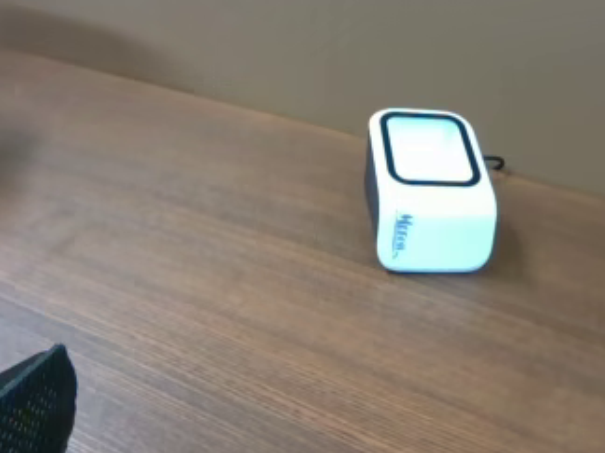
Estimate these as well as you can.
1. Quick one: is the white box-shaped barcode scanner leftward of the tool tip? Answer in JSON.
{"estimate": false}
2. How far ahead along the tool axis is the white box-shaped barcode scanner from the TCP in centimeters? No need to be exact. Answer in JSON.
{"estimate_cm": 33}
